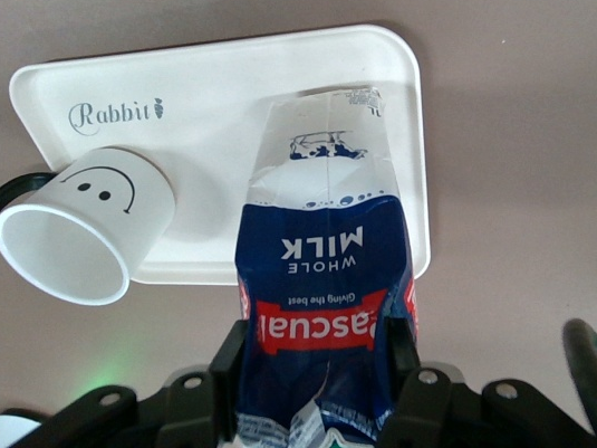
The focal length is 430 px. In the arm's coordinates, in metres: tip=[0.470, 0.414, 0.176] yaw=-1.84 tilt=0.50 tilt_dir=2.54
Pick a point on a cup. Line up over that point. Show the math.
Cup: pixel (93, 219)
Spot straight below the gripper: (374, 131)
Gap right in the picture ≈ -0.172 m
Gap up in the picture ≈ -0.032 m
Picture right, in the arm's axes = (cos(yaw), sin(yaw)) = (cos(-1.84), sin(-1.84)) = (-0.266, -0.964)
Picture up, in the arm's axes = (-sin(yaw), cos(yaw)) = (0.964, -0.266)
Move = gap right · picture right + gap up · picture up = -0.172 · (-0.266, -0.964) + (-0.032) · (0.964, -0.266) = (0.015, 0.174) m
New position = tip + move = (0.470, 0.414) + (0.015, 0.174) = (0.485, 0.588) m
Length of the move = √(0.015² + 0.174²) = 0.175 m
Lined up before moving (within 0.02 m)? 0.175 ≥ 0.02, so no
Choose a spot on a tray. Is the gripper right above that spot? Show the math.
Tray: pixel (186, 106)
Spot straight below the gripper: (374, 131)
Gap right in the picture ≈ -0.136 m
Gap up in the picture ≈ 0.014 m
Picture right, in the arm's axes = (cos(yaw), sin(yaw)) = (cos(-1.84), sin(-1.84)) = (-0.266, -0.964)
Picture up, in the arm's axes = (-sin(yaw), cos(yaw)) = (0.964, -0.266)
Move = gap right · picture right + gap up · picture up = -0.136 · (-0.266, -0.964) + 0.014 · (0.964, -0.266) = (0.050, 0.127) m
New position = tip + move = (0.470, 0.414) + (0.050, 0.127) = (0.520, 0.541) m
Length of the move = √(0.050² + 0.127²) = 0.136 m
Lined up (within 0.02 m)? 0.136 ≥ 0.02, so no
